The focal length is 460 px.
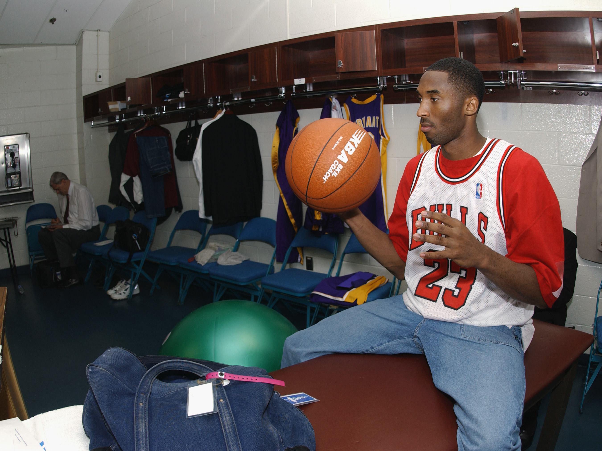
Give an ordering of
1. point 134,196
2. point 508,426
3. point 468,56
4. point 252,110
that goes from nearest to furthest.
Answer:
point 508,426 < point 468,56 < point 252,110 < point 134,196

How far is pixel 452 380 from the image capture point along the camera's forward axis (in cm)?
134

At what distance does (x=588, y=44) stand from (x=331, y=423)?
8.98ft

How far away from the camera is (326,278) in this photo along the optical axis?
345 cm

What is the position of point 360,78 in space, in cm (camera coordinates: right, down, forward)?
(44, -109, 345)

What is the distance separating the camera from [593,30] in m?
2.63

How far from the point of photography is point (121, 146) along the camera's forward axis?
555 centimetres

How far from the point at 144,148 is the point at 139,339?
2.20 metres

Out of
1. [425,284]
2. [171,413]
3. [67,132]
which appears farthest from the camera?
[67,132]

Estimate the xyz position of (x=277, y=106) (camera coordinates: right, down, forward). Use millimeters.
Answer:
(-205, -1049, 4068)

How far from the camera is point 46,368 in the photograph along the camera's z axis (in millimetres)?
3198

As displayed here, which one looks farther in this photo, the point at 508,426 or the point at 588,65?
the point at 588,65

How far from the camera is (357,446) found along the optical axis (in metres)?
1.16

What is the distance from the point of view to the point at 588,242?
276 centimetres

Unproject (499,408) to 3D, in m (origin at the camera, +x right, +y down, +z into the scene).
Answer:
(0.53, 0.49, 1.24)

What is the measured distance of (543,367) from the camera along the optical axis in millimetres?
1514

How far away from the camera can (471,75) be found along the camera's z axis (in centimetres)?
159

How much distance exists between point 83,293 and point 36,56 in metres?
3.35

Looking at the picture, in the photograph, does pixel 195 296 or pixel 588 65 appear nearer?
pixel 588 65

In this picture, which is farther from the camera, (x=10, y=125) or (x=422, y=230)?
(x=10, y=125)

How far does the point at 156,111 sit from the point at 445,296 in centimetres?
421

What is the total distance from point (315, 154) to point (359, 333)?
690 mm

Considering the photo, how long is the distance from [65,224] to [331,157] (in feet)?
16.6
